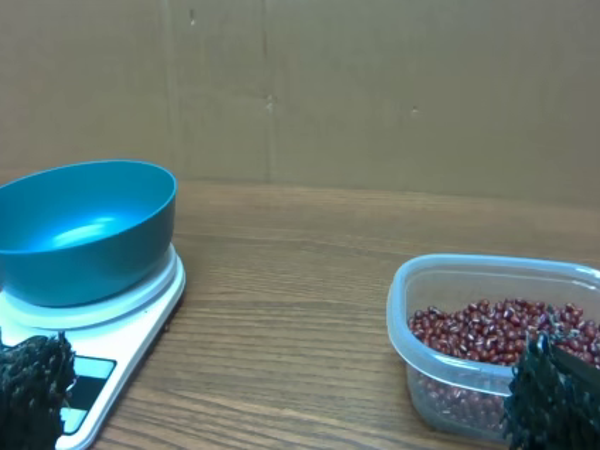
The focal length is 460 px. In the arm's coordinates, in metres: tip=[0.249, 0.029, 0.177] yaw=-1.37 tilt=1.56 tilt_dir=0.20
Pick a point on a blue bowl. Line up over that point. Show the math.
Blue bowl: at (68, 229)
Where the gripper would land: below the image
Error right in the image ≈ -0.226 m
Error up in the image ≈ 0.313 m
Image right, in the arm's axes = (cos(yaw), sin(yaw)) = (cos(-1.37), sin(-1.37)) = (0.199, -0.980)
Image up, in the arm's axes = (-sin(yaw), cos(yaw)) = (0.980, 0.199)
Move = error right × image right + error up × image up = -0.226 × (0.199, -0.980) + 0.313 × (0.980, 0.199) = (0.262, 0.284) m
Goal = tip + move = (0.249, 0.029) + (0.262, 0.284) = (0.511, 0.313) m
Distance to move = √(0.262² + 0.284²) = 0.386 m
Lined up to begin with (within 0.02 m)? 0.386 ≥ 0.02, so no
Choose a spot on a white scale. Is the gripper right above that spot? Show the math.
White scale: at (132, 340)
Where the gripper would land: below the image
Error right in the image ≈ -0.127 m
Error up in the image ≈ 0.190 m
Image right, in the arm's axes = (cos(yaw), sin(yaw)) = (cos(-1.37), sin(-1.37)) = (0.199, -0.980)
Image up, in the arm's axes = (-sin(yaw), cos(yaw)) = (0.980, 0.199)
Move = error right × image right + error up × image up = -0.127 × (0.199, -0.980) + 0.190 × (0.980, 0.199) = (0.161, 0.162) m
Goal = tip + move = (0.249, 0.029) + (0.161, 0.162) = (0.410, 0.191) m
Distance to move = √(0.161² + 0.162²) = 0.228 m
Lined up (within 0.02 m)? 0.228 ≥ 0.02, so no
